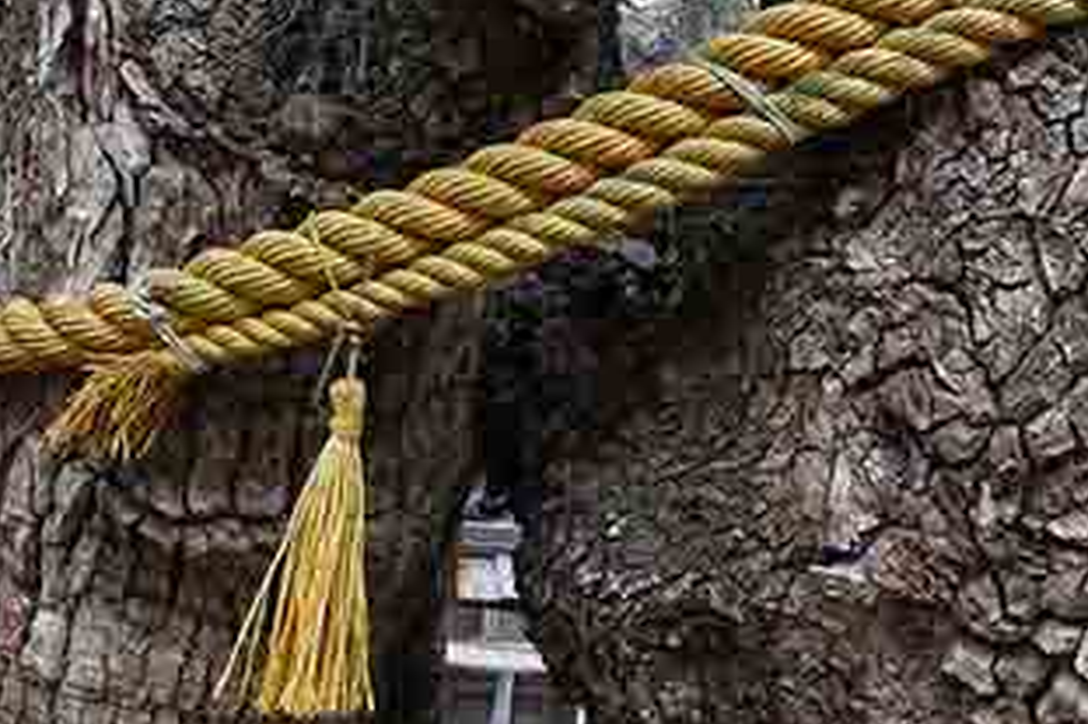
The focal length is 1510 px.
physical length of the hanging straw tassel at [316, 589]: 0.37 metres
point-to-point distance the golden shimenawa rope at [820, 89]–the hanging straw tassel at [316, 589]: 0.70 metres
